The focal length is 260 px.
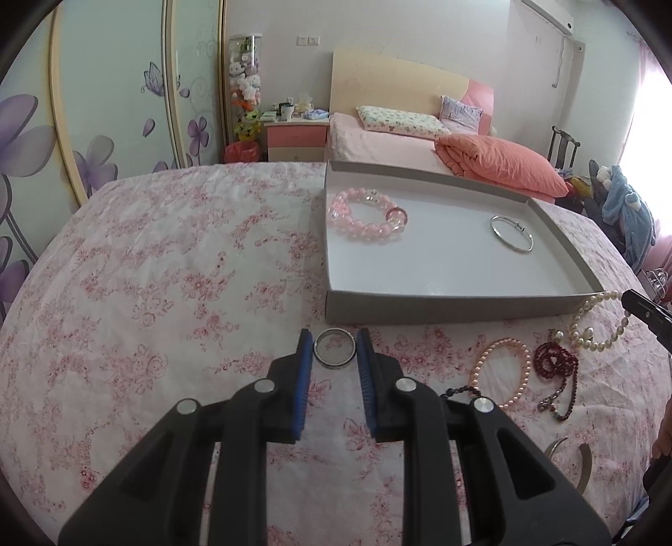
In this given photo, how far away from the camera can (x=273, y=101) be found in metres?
1.736

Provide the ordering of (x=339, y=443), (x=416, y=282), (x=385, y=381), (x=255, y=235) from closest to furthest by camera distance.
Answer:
1. (x=385, y=381)
2. (x=339, y=443)
3. (x=416, y=282)
4. (x=255, y=235)

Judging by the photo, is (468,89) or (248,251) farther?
(468,89)

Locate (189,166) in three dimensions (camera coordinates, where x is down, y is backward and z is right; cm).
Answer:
(-67.2, -132.2, -90.3)

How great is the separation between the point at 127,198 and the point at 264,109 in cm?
195.9

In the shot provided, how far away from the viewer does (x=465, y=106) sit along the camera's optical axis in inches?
65.11

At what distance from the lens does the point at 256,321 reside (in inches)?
6.82

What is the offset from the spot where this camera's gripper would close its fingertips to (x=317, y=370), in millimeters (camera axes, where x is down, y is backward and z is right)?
(25, -22, -11)

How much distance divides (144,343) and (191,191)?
0.228 metres

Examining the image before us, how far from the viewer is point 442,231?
266mm

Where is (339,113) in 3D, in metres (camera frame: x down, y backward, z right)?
(-1.294, -1.795, 0.034)

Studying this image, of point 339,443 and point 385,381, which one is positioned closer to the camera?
point 385,381

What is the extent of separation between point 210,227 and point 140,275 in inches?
3.51

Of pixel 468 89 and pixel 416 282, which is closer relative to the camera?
pixel 416 282

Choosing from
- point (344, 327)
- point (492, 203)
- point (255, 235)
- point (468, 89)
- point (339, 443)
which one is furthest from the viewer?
point (468, 89)

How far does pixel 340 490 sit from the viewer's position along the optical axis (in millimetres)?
101

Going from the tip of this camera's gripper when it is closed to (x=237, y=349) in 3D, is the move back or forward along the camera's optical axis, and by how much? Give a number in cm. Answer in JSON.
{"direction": "forward", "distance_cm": 2.6}

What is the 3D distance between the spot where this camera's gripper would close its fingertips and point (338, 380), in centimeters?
3.6

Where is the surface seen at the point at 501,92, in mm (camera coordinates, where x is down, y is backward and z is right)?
(-1760, -1626, 1613)

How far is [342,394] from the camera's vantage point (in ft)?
0.469

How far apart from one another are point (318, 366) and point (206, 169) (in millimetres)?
352

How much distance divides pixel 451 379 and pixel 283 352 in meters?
0.114

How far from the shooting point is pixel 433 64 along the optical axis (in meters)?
1.527

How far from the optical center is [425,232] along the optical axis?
26.1 centimetres

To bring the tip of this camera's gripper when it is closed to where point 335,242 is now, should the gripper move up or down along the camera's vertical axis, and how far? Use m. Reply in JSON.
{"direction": "up", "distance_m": 0.063}

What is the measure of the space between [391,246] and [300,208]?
4.31 inches

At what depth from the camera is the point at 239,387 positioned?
138 millimetres
